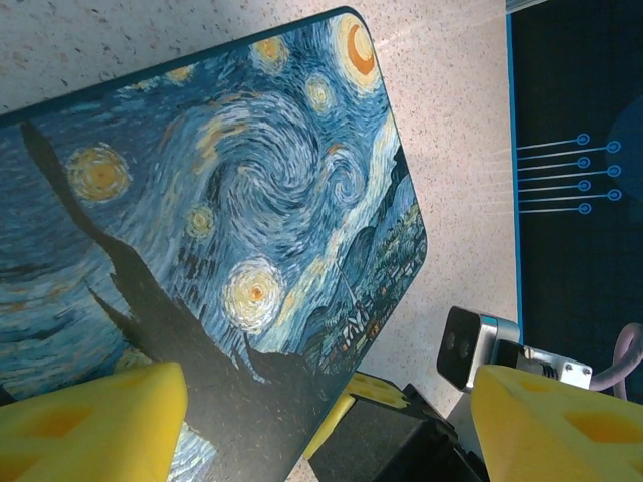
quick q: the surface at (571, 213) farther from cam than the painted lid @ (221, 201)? Yes
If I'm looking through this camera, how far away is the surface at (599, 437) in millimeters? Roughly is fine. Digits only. 70
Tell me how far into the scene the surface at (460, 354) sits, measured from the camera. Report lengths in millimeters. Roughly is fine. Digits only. 210
